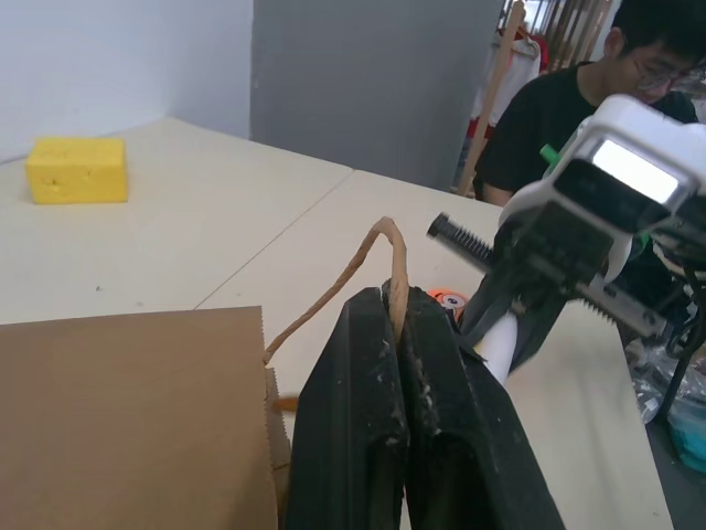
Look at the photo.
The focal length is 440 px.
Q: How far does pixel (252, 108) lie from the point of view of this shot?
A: Its depth is about 93.5 cm.
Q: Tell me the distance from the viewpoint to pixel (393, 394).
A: Pixel (393, 394) sits about 6.0 cm away.
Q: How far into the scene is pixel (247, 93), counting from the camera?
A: About 91.3 cm.
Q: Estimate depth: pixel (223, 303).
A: I'd say 39.7 cm.
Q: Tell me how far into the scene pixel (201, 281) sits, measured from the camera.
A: 41.9 cm or so.
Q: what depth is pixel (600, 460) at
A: 31.6 cm, roughly.
